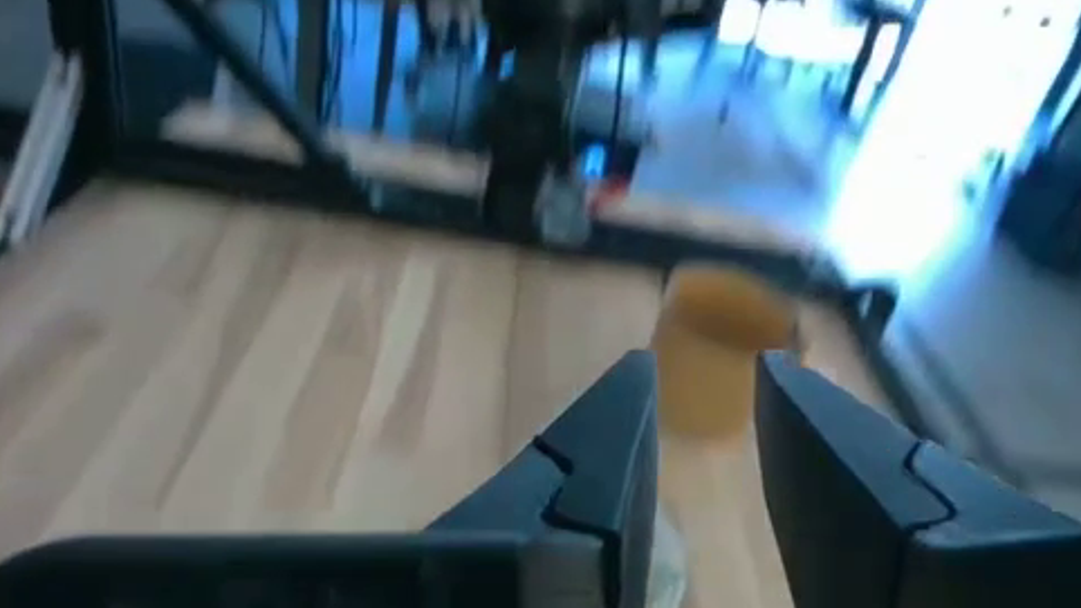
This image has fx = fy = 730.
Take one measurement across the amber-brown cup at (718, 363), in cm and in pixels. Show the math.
True span ≈ 13.8 cm
Endpoints: (698, 439), (744, 272)
Span in pixels = √((744 - 698)² + (439 - 272)²) = 173 px
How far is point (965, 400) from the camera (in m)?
2.32
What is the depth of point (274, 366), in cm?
50.9
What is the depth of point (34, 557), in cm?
3.5
